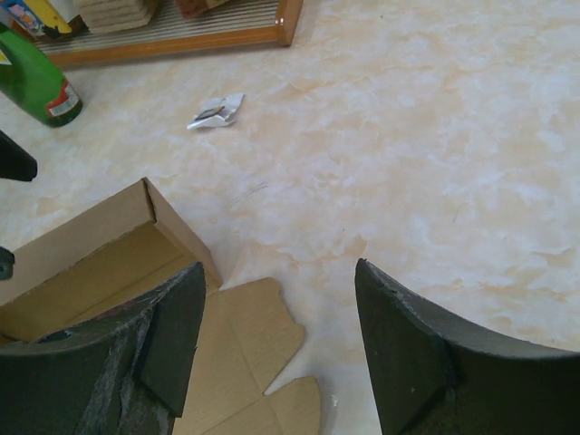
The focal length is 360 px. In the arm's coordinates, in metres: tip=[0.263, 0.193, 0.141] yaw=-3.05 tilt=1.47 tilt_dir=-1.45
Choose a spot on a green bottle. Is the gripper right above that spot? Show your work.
Green bottle: at (33, 82)
Where the gripper would land: (327, 346)
Offset right in the picture ≈ -0.322 m
Offset up in the picture ≈ 0.306 m
Picture right, in the arm's axes = (cos(yaw), sin(yaw)) = (cos(-3.05), sin(-3.05)) = (-0.996, -0.091)
Picture up, in the arm's axes = (-sin(yaw), cos(yaw)) = (0.091, -0.996)
Move = offset right · picture right + offset up · picture up = -0.322 · (-0.996, -0.091) + 0.306 · (0.091, -0.996) = (0.349, -0.275) m
Target = tip + move = (0.263, 0.193) + (0.349, -0.275) = (0.612, -0.082) m
Distance to move = √(0.349² + (-0.275)²) = 0.444 m
Lined up (within 0.02 m)? 0.444 ≥ 0.02, so no
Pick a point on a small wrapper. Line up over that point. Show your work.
Small wrapper: at (218, 111)
Where the gripper would land: (327, 346)
Offset right in the picture ≈ -0.100 m
Offset up in the picture ≈ 0.249 m
Picture right, in the arm's axes = (cos(yaw), sin(yaw)) = (cos(-3.05), sin(-3.05)) = (-0.996, -0.091)
Picture up, in the arm's axes = (-sin(yaw), cos(yaw)) = (0.091, -0.996)
Move = offset right · picture right + offset up · picture up = -0.100 · (-0.996, -0.091) + 0.249 · (0.091, -0.996) = (0.122, -0.239) m
Target = tip + move = (0.263, 0.193) + (0.122, -0.239) = (0.385, -0.046) m
Distance to move = √(0.122² + (-0.239)²) = 0.268 m
Lined up already (within 0.02 m)? 0.268 ≥ 0.02, so no
